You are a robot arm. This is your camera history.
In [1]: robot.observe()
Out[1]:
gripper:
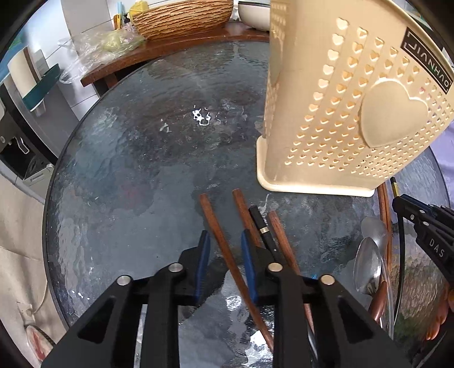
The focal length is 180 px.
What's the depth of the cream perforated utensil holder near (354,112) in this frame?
64 millimeters
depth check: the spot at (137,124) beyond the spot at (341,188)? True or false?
True
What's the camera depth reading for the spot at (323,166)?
112 millimeters
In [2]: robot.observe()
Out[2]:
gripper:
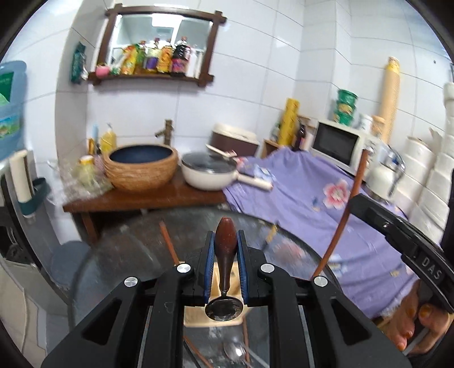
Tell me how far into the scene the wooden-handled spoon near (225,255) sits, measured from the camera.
104 millimeters
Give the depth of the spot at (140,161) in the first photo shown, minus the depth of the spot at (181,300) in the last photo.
104 millimeters
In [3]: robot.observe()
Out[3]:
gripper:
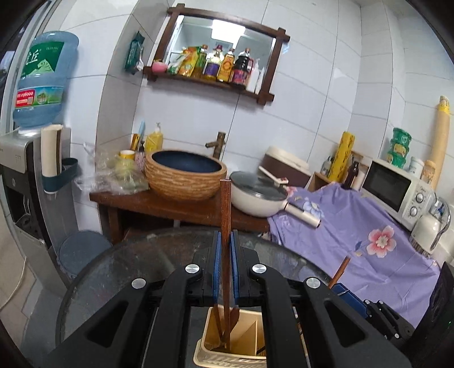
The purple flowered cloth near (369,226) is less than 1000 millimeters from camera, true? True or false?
True
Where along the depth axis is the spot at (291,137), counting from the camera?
1060 millimeters
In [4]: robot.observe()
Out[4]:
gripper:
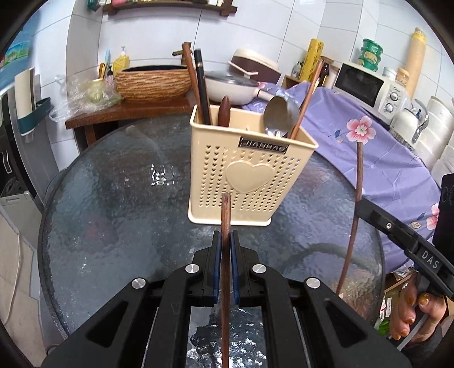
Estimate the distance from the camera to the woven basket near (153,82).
523 millimeters
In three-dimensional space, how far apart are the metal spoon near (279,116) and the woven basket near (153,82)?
569 millimeters
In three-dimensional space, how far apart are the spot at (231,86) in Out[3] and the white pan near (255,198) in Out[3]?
603 millimeters
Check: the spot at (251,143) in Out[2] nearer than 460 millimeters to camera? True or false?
False
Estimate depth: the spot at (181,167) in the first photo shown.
162 millimeters
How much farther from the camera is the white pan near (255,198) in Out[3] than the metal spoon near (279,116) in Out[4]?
494 millimeters
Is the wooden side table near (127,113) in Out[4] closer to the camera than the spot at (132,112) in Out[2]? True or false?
True
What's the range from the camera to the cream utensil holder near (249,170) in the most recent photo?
191 millimeters
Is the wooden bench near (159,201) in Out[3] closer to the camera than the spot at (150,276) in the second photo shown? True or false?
False
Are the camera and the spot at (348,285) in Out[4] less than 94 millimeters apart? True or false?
False
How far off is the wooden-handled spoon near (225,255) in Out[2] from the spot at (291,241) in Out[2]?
573 millimeters
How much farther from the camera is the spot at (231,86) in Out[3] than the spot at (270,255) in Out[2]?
276 millimeters
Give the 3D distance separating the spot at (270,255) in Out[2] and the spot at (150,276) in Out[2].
370 millimeters
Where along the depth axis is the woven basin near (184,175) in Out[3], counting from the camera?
626 millimeters
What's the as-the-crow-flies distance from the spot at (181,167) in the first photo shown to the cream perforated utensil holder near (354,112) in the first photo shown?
147 millimeters
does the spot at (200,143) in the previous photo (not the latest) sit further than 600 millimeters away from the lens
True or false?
True
